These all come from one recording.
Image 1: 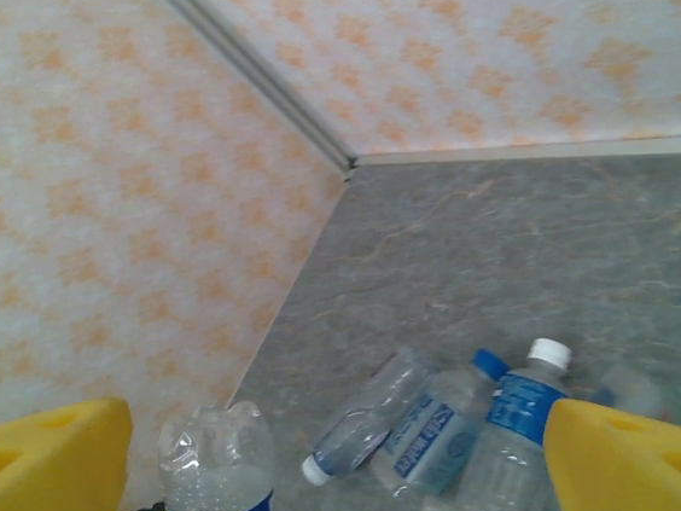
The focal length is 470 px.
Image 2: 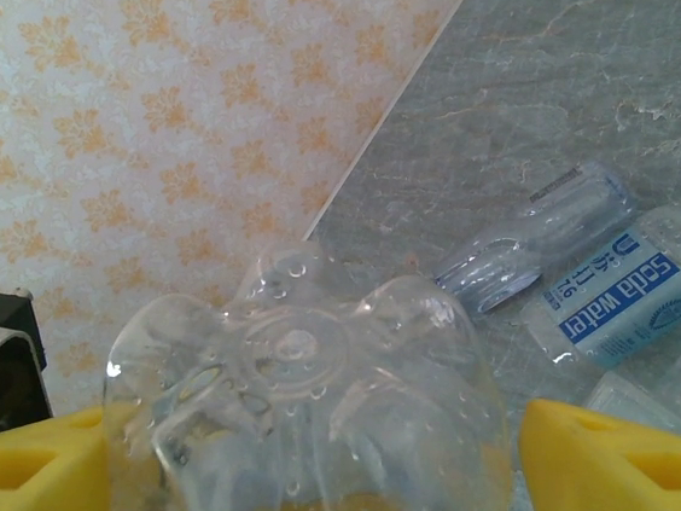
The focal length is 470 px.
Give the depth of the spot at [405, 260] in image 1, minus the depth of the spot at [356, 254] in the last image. 3.7 inches
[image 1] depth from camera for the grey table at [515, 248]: about 21.4 inches
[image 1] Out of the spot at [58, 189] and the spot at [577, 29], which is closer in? the spot at [577, 29]
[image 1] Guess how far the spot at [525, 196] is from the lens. about 22.6 inches
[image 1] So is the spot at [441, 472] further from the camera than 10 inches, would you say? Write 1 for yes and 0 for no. 1
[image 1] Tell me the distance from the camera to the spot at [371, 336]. about 24.3 inches
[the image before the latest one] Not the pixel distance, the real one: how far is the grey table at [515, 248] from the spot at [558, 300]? about 3.4 inches
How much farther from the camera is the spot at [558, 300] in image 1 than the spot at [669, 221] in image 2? 7.5 inches
